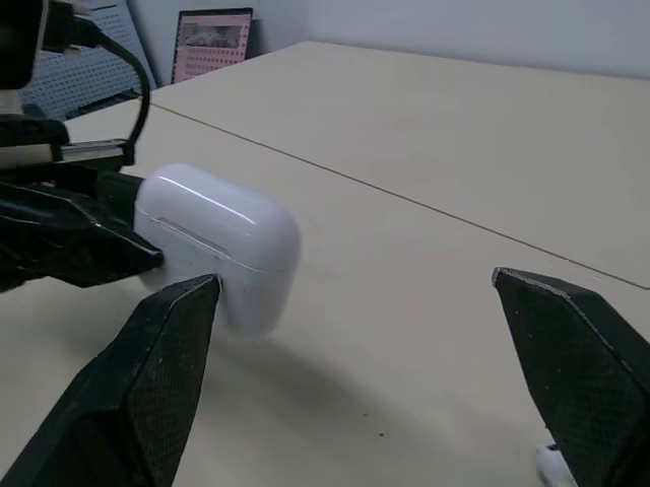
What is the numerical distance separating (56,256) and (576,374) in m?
0.14

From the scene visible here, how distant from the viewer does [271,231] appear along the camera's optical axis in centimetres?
10.1

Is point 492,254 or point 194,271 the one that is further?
point 492,254

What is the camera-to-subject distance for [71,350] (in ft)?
0.72

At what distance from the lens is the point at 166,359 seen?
7.0 cm

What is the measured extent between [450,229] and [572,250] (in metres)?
0.08

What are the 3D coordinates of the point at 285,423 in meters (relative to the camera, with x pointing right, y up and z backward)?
(-0.017, -0.080, -0.177)

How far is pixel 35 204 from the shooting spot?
4.89 inches

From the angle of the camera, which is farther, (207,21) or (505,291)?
(207,21)

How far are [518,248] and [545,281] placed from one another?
0.20m

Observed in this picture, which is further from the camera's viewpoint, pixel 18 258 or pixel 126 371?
pixel 18 258

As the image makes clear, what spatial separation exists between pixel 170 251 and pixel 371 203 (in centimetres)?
22.8

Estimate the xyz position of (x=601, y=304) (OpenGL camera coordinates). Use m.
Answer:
(0.051, -0.011, -0.072)

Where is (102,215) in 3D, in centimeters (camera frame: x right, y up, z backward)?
(-6.6, 0.8, -11.9)

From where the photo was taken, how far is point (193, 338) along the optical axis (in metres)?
0.08

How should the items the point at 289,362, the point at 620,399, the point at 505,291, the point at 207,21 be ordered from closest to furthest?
the point at 620,399 < the point at 505,291 < the point at 289,362 < the point at 207,21

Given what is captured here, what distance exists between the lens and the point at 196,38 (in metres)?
0.96

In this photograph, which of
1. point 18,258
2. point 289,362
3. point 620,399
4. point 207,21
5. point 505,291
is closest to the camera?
point 620,399

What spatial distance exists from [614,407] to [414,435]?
0.12m

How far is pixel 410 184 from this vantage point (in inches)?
13.51

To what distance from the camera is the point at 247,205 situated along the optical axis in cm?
10.4

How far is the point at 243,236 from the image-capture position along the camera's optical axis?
0.329 feet

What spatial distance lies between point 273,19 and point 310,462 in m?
0.91
